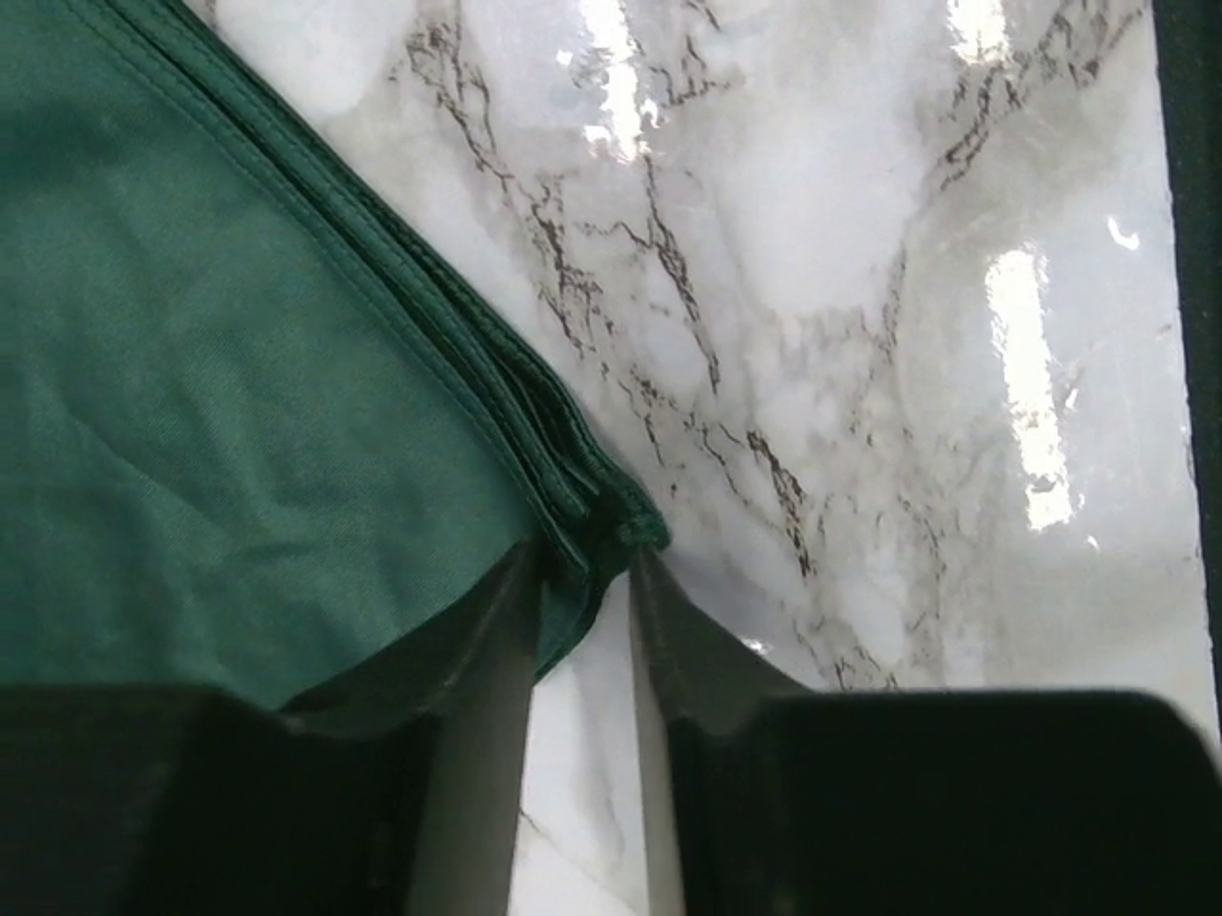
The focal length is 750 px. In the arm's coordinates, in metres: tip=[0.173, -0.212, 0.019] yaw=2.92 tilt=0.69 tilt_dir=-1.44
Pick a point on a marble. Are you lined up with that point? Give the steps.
Marble: at (837, 252)
Spot straight below the gripper: (590, 553)
Offset right in the picture ≈ 0.044 m
Offset up in the picture ≈ 0.058 m
Picture right, in the arm's axes = (cos(yaw), sin(yaw)) = (cos(2.92), sin(2.92)) = (-0.976, 0.220)
Picture up, in the arm's axes = (-sin(yaw), cos(yaw)) = (-0.220, -0.976)
Move = offset right × picture right + offset up × picture up = 0.044 × (-0.976, 0.220) + 0.058 × (-0.220, -0.976) = (-0.056, -0.047) m
Goal = tip + move = (0.173, -0.212) + (-0.056, -0.047) = (0.117, -0.259) m
Length of the move = √((-0.056)² + (-0.047)²) = 0.073 m
Lined up (within 0.02 m)? 0.073 ≥ 0.02, so no
